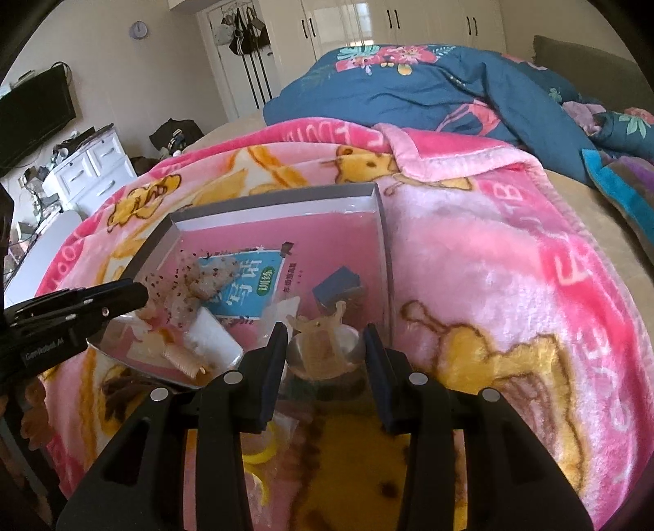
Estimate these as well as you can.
camera to the point at <110, 231> distance pls
I need it in millimeters.
Answer:
409 mm
whats closer to the camera the point at <302, 136> or the pink blanket seen at <511, 265>
Answer:
the pink blanket seen at <511, 265>
Not the pixel distance, the real one: how far is the pink blanket seen at <511, 265> from the small blue box seen at <339, 288> in millimeters?
Answer:
165 mm
Work out how far the blue card seen at <241, 286> is from the camera's viewpoint. I need it in millimeters.
Answer:
234 mm
The small blue box seen at <339, 288> — depth in millimeters?
Answer:
161 mm
